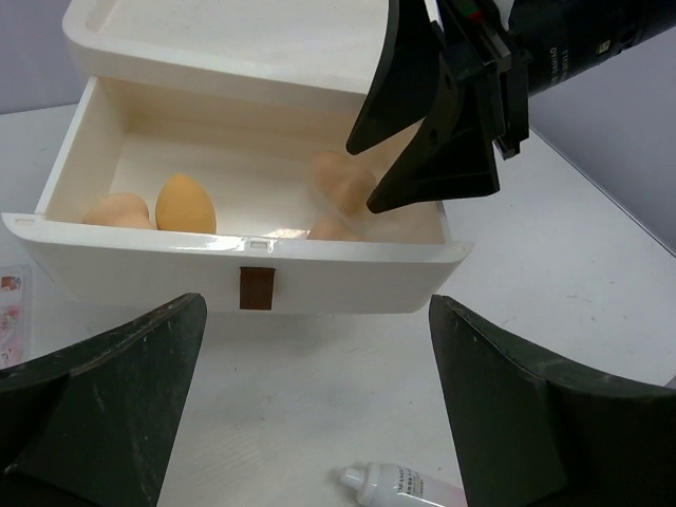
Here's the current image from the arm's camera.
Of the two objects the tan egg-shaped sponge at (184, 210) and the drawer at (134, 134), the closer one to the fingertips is the tan egg-shaped sponge.
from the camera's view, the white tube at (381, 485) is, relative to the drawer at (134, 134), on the right.
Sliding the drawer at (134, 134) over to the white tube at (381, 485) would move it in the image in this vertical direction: down.
